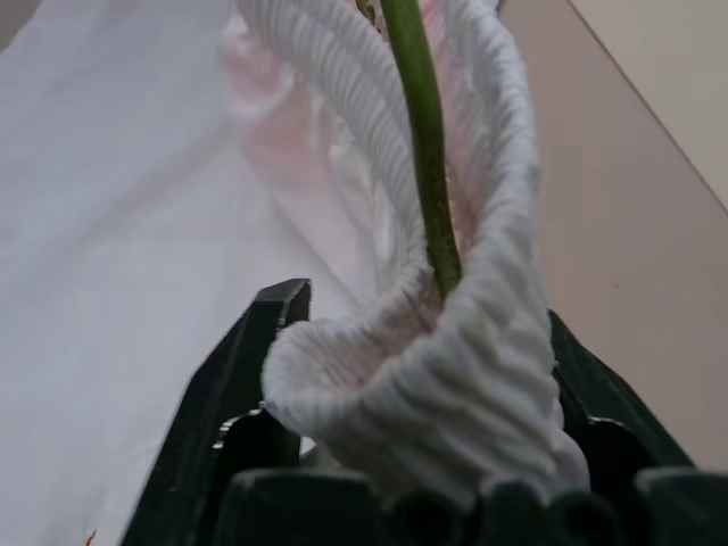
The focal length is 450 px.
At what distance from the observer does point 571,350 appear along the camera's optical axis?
0.253 feet

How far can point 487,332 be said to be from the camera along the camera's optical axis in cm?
6.9

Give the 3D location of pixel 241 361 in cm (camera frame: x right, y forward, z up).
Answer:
(-1.8, 6.8, -1.3)

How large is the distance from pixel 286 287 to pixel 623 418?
0.192 ft

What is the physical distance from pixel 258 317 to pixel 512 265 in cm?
4.3

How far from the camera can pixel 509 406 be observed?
0.07m

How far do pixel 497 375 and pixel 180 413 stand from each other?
0.153 ft

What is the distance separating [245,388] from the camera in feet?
0.21

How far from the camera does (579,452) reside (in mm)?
66

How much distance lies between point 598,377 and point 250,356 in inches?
2.15

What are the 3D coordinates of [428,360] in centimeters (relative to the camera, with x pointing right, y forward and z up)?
(1.0, 6.7, -1.3)

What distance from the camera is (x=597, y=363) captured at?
0.244ft

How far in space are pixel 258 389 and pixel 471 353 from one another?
3.2 cm

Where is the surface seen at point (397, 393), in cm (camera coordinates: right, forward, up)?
(0.6, 6.7, -1.8)

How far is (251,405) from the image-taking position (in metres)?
0.06

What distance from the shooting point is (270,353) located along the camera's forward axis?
0.07m

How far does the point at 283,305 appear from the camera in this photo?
7.6cm
